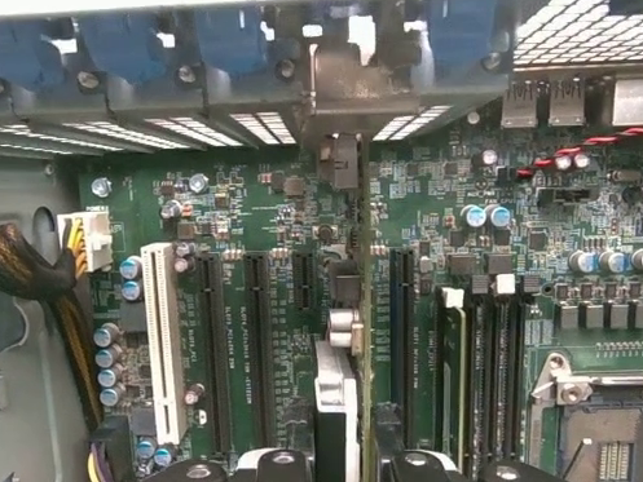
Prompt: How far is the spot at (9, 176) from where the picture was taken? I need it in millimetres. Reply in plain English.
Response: Relative to the camera, the spot at (9, 176) sits at a depth of 181 mm.

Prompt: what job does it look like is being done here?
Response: working on a computer's expansion cards

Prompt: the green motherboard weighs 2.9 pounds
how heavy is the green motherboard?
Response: it weighs 2.9 pounds.

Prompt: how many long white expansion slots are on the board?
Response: just one

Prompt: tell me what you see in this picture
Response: it's the inside of an open computer case, with a green circuit board full of slots and chips, a card standing upright in the middle, and gripper parts along the bottom edge.

